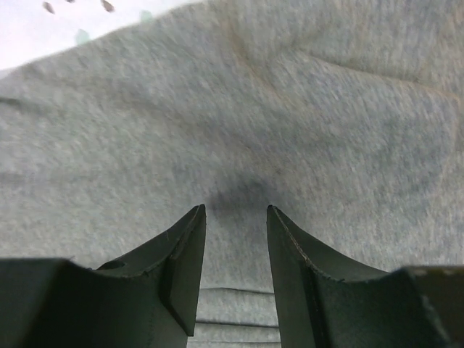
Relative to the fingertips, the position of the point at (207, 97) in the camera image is higher.
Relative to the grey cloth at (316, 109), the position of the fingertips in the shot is lower.
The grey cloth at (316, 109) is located 0.068 m from the end effector's fingertips.
